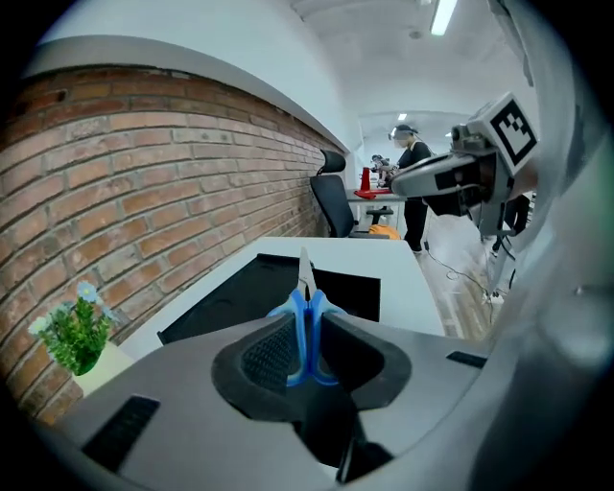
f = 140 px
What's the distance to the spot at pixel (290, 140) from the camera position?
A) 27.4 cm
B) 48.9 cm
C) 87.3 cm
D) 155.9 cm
C
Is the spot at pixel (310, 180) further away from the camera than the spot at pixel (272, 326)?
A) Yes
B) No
A
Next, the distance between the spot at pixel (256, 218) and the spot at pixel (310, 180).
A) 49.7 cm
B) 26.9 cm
A
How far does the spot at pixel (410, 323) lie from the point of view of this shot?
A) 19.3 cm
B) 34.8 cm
A
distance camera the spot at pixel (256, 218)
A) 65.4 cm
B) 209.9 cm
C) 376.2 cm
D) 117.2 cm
A
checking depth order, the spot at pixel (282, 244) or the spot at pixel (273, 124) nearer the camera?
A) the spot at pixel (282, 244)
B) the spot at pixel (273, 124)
A
